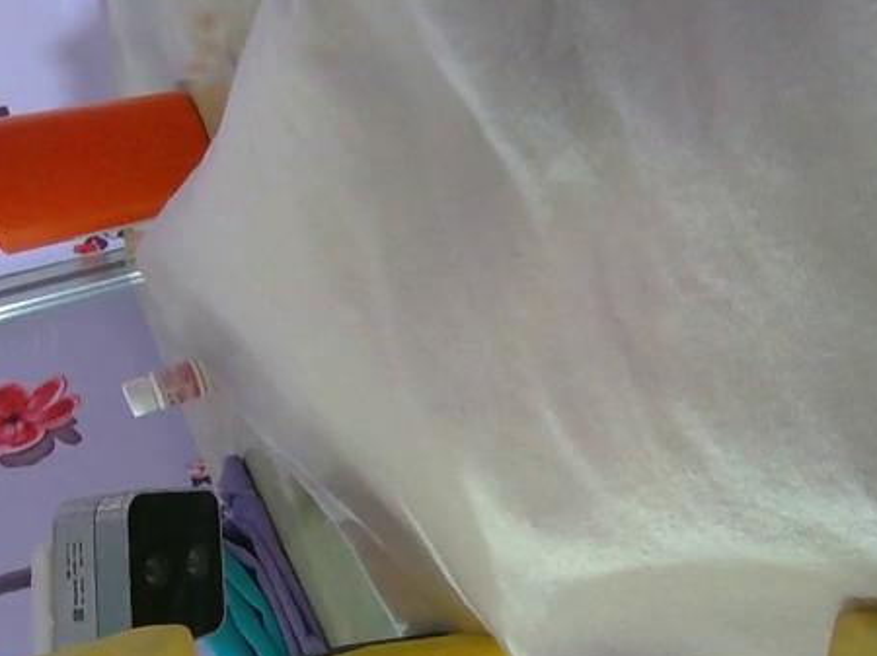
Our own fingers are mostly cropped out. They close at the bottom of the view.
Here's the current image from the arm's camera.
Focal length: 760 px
From the wrist camera, does the white cloth @ (696,326) show up left or right of the gripper?
Right
What forward advance puts the fingertips level with the white cloth @ (696,326)?
17mm
